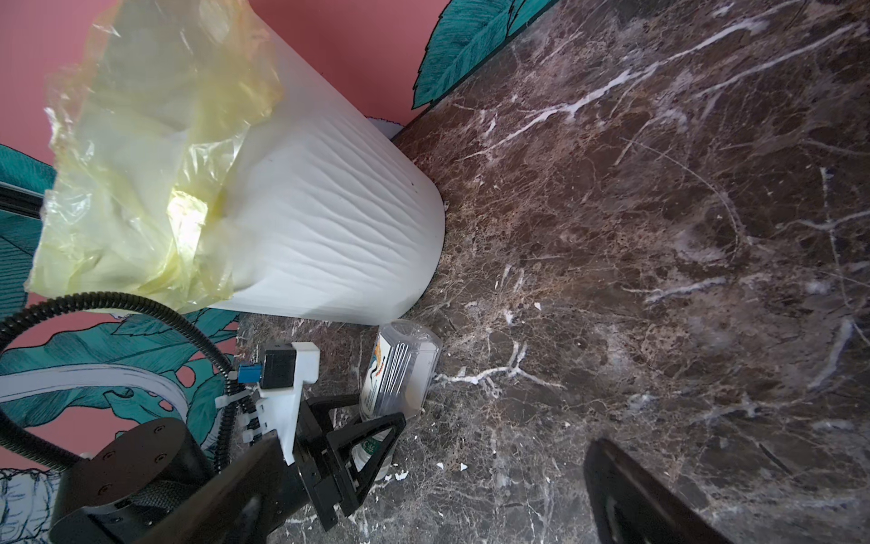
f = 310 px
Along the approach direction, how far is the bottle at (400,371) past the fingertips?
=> 6.8 in
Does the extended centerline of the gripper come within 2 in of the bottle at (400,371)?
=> no
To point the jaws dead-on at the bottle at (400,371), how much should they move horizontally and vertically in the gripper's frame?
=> 1.1 in left and 4.8 in down
